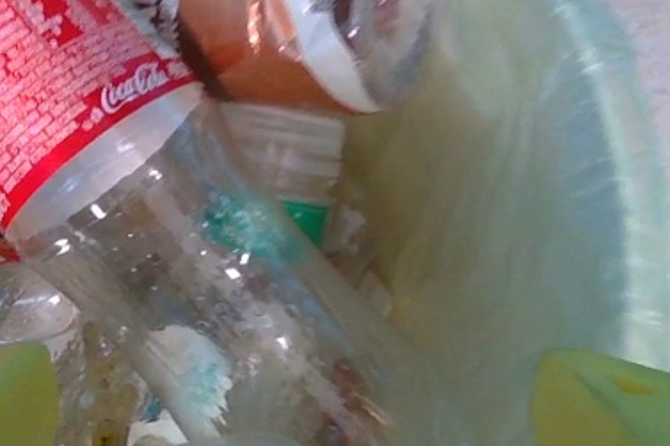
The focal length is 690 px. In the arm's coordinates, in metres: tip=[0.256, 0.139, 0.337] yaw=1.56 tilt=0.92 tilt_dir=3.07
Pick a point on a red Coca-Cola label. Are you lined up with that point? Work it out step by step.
Red Coca-Cola label: at (43, 95)
Where the gripper would land if lowered vertically: (264, 413)
Gap right in the image ≈ -0.052 m
Gap up in the image ≈ 0.063 m
Image right, in the arm's axes = (cos(yaw), sin(yaw)) = (cos(1.56), sin(1.56)) = (0.011, 1.000)
Image up, in the arm's axes = (-sin(yaw), cos(yaw)) = (-1.000, 0.011)
Move = gap right × image right + gap up × image up = -0.052 × (0.011, 1.000) + 0.063 × (-1.000, 0.011) = (-0.064, -0.051) m
Target = tip + move = (0.256, 0.139) + (-0.064, -0.051) = (0.192, 0.088) m
Length of the move = √((-0.064)² + (-0.051)²) = 0.082 m
Lined up (within 0.02 m)? 0.082 ≥ 0.02, so no
